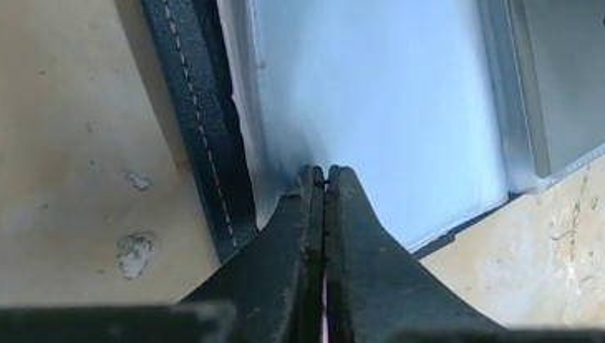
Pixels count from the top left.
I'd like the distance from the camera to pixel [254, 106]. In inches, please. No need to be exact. 6 inches
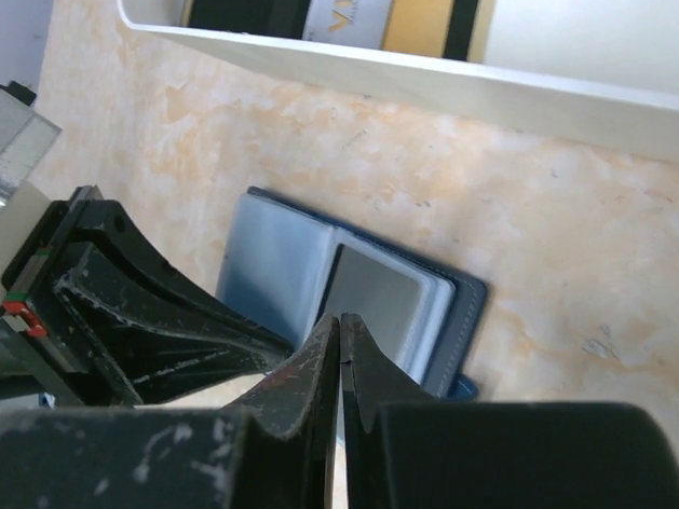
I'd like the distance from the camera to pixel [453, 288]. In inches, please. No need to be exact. 8 inches
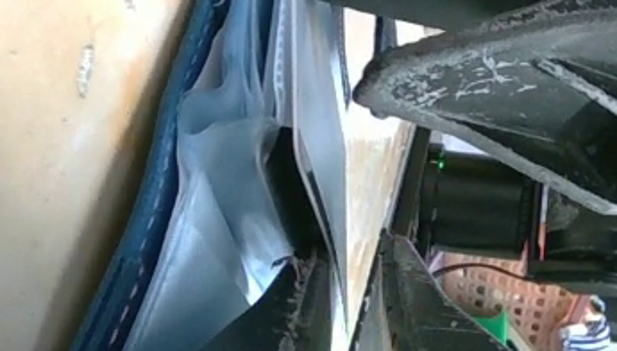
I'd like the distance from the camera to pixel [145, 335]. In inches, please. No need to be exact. 4 inches
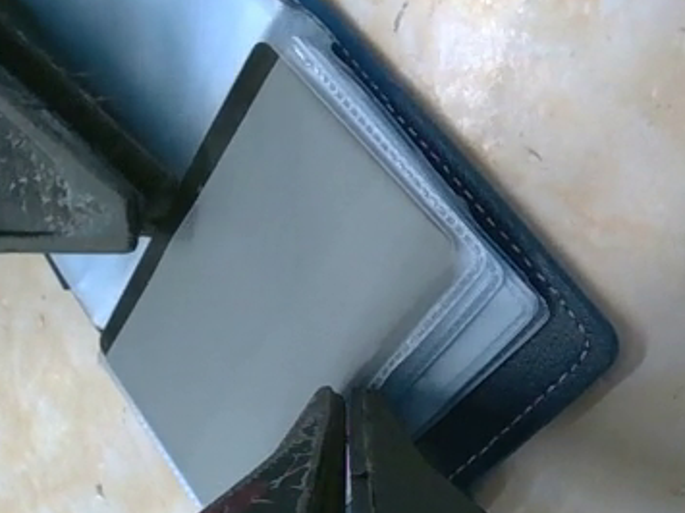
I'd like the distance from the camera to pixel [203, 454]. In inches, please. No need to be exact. 7 inches
